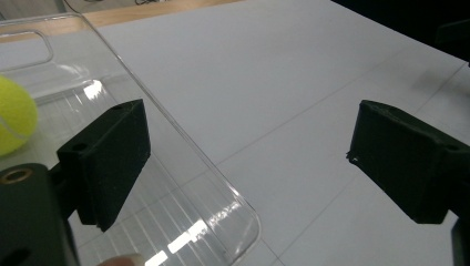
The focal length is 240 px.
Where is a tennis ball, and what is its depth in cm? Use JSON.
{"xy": [18, 112], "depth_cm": 17.8}
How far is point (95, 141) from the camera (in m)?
0.067
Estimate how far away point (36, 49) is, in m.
0.302
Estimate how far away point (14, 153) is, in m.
0.196
